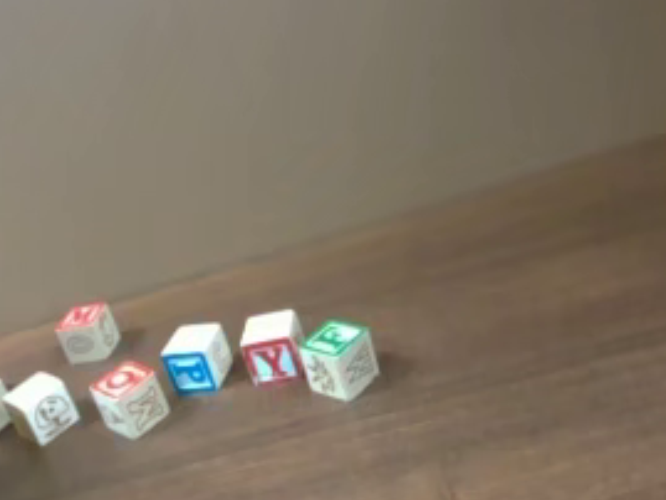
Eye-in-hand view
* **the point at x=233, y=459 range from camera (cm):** 41.5
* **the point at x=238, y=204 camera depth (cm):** 61.2
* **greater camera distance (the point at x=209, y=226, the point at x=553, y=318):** point at x=209, y=226
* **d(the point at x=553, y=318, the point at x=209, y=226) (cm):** 27.4
